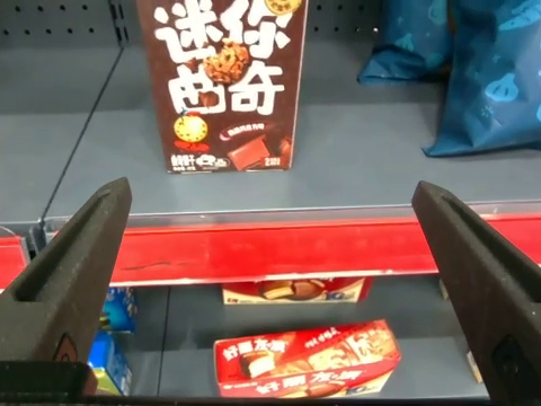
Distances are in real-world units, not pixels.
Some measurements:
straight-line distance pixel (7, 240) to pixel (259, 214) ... 6.5 in
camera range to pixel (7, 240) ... 8.9 in
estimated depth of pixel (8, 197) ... 9.7 in
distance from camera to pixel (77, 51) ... 16.8 in
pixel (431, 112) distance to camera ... 13.7 in
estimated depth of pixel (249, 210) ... 9.6 in
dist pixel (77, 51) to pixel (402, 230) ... 16.4 in
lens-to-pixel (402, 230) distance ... 9.9 in
